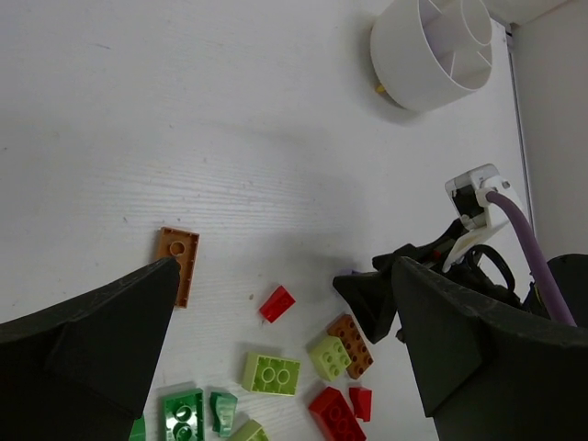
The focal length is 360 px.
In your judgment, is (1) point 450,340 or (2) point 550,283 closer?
(1) point 450,340

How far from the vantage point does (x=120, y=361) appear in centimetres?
10.4

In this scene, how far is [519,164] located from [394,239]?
385 millimetres

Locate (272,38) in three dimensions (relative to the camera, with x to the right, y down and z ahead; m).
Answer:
(-0.027, -0.208, 0.396)

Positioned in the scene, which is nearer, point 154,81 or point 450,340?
point 450,340

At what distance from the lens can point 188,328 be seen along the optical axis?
0.308 meters

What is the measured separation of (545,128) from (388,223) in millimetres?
514

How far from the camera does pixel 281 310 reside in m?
0.344

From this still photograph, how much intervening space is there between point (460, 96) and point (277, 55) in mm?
231

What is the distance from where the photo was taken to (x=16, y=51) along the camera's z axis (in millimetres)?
266

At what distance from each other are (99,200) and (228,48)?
19.9 centimetres

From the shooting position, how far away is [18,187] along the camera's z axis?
0.256 meters

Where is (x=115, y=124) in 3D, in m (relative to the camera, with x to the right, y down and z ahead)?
(-0.151, -0.084, 0.297)

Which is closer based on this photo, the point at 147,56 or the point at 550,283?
the point at 550,283

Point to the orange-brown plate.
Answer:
(178,263)

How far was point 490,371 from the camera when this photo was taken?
0.247ft

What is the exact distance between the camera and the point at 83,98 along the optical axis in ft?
0.939

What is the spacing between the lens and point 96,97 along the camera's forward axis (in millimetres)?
291
